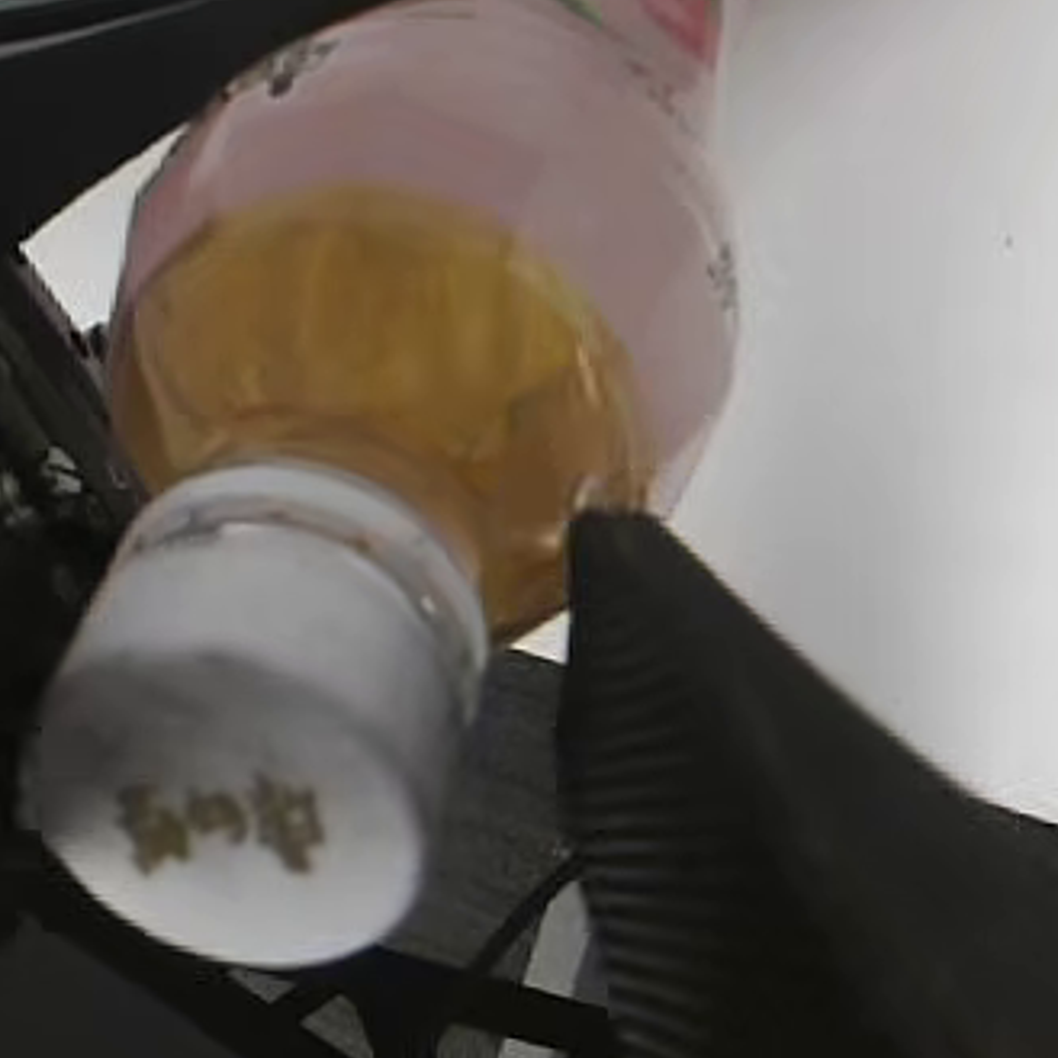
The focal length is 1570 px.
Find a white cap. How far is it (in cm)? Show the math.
Position in the image: (258, 702)
Endpoints: (188, 947), (326, 471)
Apparent size = √((326 − 188)² + (947 − 471)²) = 496 px
Physical size ≈ 3.4 cm
Depth = focal length × physical size / apparent size = 1570 × 3.4 / 496 = 10.8 cm
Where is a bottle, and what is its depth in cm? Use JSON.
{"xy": [422, 319], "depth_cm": 12.8}
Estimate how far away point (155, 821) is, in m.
0.106
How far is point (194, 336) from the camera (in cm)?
13.8
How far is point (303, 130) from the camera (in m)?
0.145
